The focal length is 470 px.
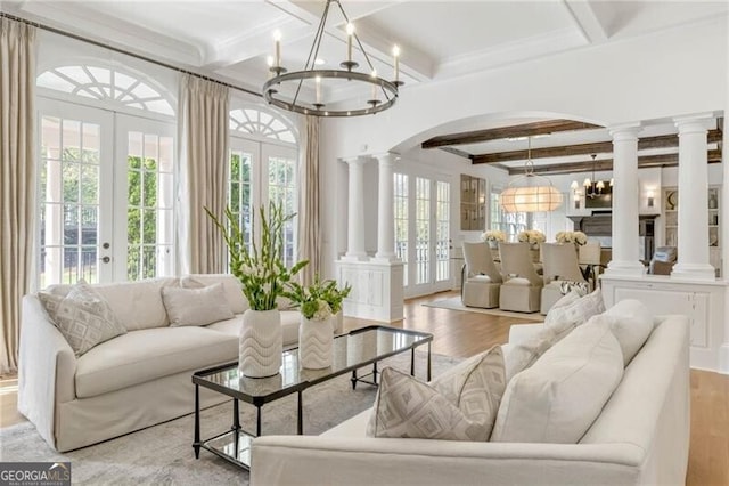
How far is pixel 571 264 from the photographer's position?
6.47 meters

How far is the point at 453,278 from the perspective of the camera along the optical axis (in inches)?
394

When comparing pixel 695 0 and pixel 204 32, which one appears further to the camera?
pixel 204 32

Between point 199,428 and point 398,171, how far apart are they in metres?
6.34

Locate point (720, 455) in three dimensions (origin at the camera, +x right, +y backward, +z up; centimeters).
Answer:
(194, -254, -116)

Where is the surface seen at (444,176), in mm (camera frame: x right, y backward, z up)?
(1662, -9648, 1379)

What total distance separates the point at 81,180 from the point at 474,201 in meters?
8.23

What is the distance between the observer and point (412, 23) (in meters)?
4.39

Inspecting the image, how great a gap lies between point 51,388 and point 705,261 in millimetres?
5104

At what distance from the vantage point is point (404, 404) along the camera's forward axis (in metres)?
1.22

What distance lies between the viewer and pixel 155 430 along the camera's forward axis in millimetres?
2783

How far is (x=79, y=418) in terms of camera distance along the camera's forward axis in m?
2.53

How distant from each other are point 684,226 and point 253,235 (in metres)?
4.54

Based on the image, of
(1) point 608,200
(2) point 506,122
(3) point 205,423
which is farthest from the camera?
(1) point 608,200

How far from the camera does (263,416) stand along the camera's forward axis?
302 cm

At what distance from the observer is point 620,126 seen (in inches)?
181

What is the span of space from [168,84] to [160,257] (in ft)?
6.08

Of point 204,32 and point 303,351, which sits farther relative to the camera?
point 204,32

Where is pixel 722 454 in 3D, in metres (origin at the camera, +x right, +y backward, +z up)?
(1.96, -2.55, -1.16)

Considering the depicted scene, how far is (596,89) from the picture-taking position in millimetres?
4684

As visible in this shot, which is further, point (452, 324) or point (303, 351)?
point (452, 324)

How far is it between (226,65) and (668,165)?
981 cm

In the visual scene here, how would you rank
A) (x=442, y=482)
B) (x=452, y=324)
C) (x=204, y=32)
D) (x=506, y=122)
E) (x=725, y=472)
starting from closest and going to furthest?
(x=442, y=482) < (x=725, y=472) < (x=204, y=32) < (x=452, y=324) < (x=506, y=122)
